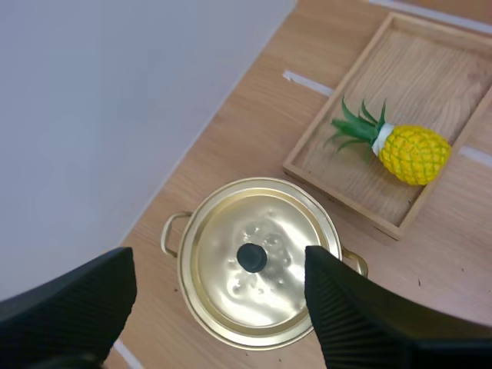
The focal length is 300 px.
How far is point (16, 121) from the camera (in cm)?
24.7
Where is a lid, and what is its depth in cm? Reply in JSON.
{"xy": [247, 237], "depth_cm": 31.1}
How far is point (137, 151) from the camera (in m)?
0.376
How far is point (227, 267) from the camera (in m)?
0.309
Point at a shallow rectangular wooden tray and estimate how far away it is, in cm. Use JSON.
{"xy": [429, 68], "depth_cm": 37.7}
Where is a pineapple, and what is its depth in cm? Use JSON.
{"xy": [413, 153], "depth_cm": 29.8}
